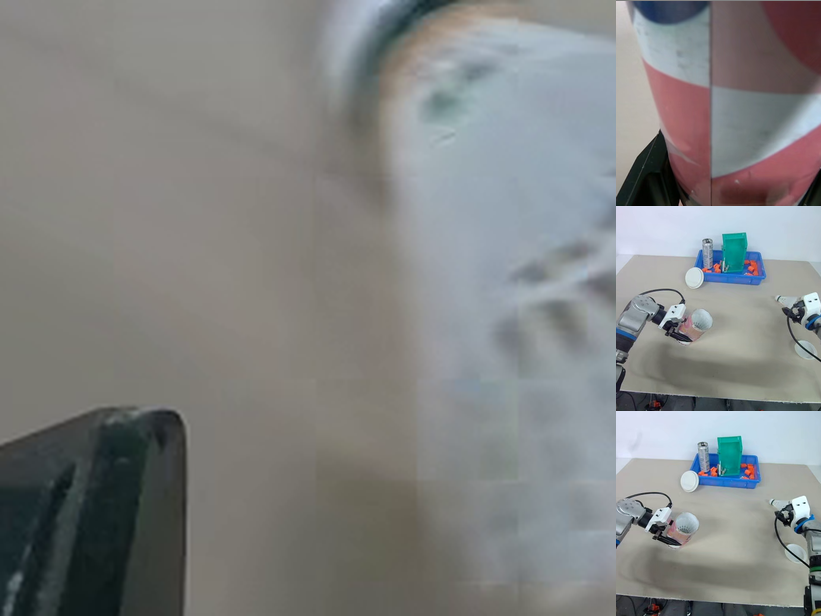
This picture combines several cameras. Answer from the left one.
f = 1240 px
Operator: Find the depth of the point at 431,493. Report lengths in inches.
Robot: Roughly 6 inches.
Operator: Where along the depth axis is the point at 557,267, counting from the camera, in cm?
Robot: I'd say 18 centimeters.
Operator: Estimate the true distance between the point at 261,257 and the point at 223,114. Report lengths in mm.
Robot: About 28 millimeters.
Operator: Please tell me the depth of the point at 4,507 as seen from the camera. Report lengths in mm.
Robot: The point at 4,507 sits about 73 millimeters away.
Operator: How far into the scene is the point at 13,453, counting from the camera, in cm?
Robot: I'd say 8 centimeters.
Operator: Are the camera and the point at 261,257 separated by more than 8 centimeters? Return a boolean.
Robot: true
